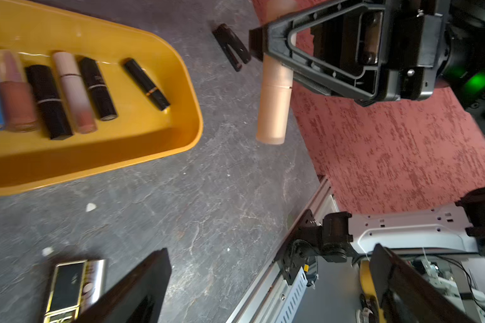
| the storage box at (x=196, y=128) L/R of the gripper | Left. |
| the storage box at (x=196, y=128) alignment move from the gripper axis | 11.3 cm left; 4.5 cm down. |
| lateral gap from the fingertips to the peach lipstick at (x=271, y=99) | 0.1 cm right. |
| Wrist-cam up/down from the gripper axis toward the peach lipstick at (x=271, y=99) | Up. |
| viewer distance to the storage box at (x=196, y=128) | 32.4 cm. |
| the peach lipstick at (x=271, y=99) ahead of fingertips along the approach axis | 7.4 cm. |
